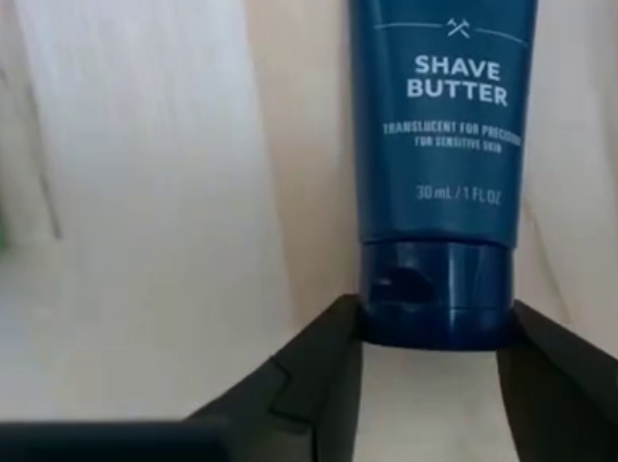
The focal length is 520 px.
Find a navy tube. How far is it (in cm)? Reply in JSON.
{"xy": [432, 118], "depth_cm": 9.3}
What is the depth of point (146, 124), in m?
0.10
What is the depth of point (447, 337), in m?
0.09
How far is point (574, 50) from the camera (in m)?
0.12
